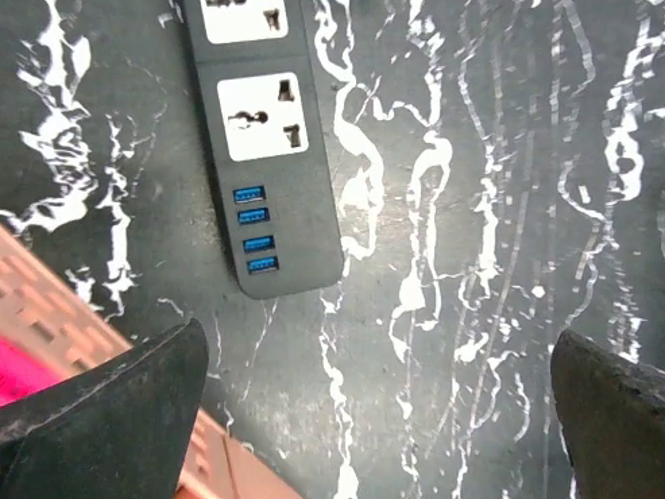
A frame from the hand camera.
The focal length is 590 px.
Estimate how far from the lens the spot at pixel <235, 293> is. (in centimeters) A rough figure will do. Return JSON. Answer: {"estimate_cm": 29}
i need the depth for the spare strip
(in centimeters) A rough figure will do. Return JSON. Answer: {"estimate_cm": 26}
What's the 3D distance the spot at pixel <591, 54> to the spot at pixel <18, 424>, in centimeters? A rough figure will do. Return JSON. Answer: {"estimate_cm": 35}
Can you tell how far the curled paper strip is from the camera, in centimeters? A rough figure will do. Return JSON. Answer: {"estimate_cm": null}
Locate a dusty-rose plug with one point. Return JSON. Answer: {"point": null}
